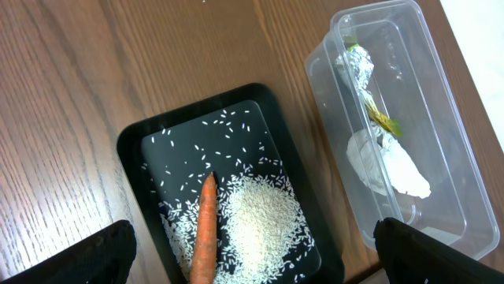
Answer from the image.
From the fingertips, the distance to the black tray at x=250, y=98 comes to 0.256m.
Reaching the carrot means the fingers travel 0.054m left, 0.149m down and 0.144m forward.
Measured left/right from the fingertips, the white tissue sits 0.210m right.
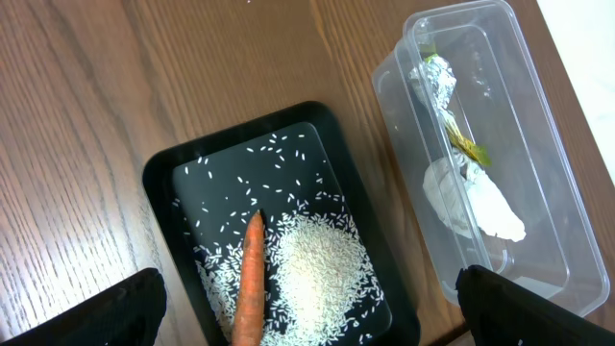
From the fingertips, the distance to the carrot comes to 0.216m.
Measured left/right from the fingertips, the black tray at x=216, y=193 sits 0.091m left.
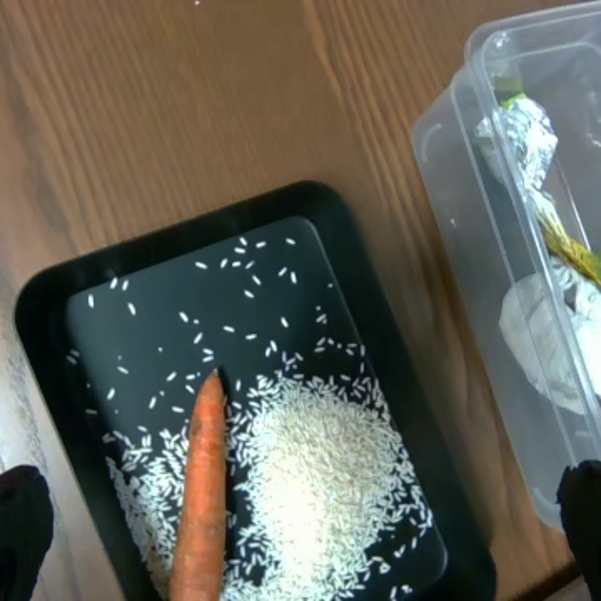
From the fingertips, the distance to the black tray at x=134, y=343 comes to 0.232m.
